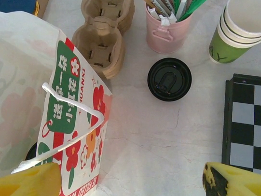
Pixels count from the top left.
How far should the end effector advance along its axis to be level with the glossy spare lid seen at (169, 79) in cm? Leave out the unit. 31.8
Measure the sideways offset of the glossy spare lid seen at (169, 79) from the jaws. (Unit: cm) Leave out the unit. Positive means right. 8.5
